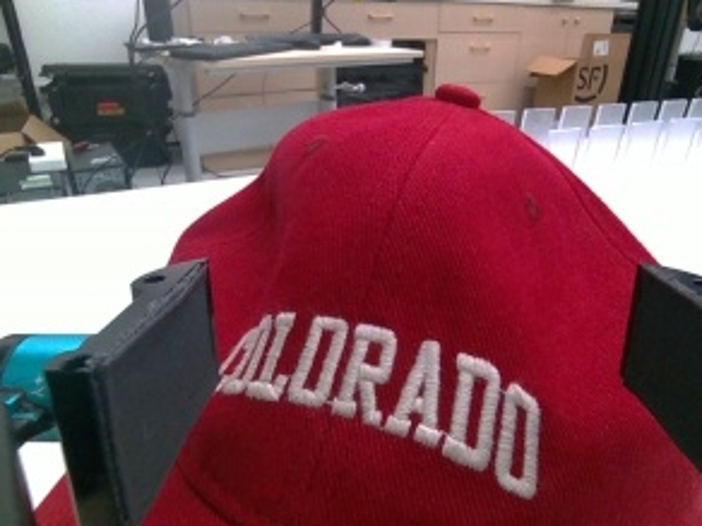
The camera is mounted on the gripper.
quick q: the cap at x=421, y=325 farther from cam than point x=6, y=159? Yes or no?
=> no
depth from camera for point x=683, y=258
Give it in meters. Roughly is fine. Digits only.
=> 0.31
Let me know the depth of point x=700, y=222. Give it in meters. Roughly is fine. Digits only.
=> 0.37
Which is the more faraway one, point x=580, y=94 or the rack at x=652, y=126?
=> point x=580, y=94
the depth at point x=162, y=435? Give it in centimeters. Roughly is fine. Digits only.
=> 8
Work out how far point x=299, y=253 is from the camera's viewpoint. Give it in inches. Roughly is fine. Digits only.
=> 5
